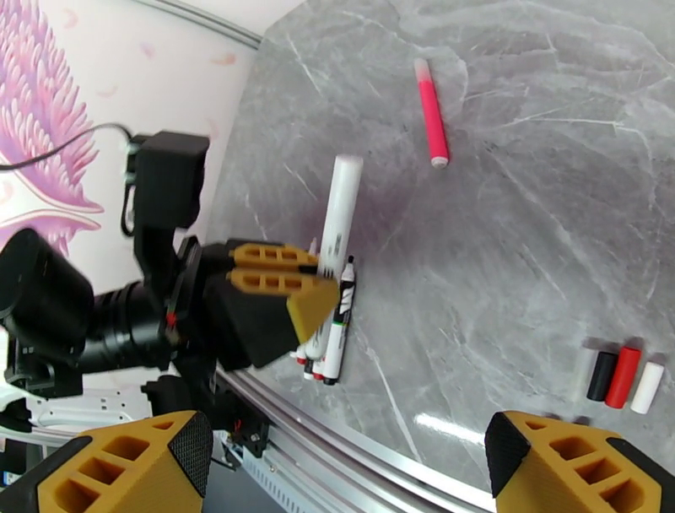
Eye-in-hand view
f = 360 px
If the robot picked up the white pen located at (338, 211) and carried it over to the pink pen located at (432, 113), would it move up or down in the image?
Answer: up
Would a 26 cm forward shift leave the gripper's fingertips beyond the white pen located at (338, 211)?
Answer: yes
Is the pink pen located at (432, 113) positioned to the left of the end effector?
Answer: no
